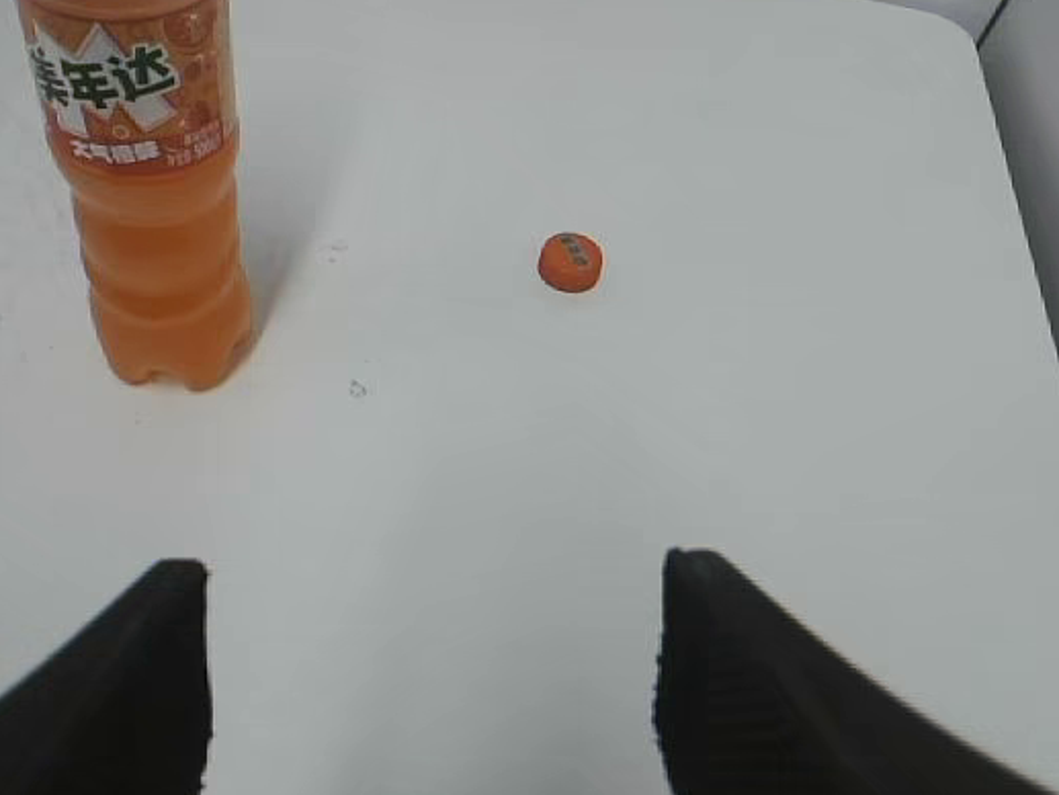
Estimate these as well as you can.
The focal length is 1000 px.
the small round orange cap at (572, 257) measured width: 3.0 cm
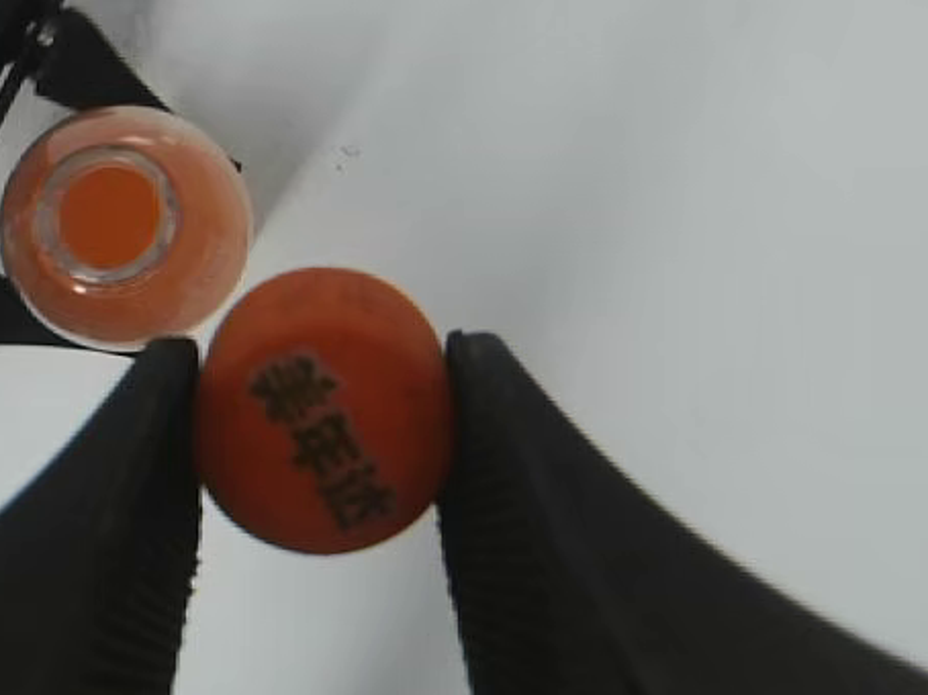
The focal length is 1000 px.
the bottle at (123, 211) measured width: 5.8 cm
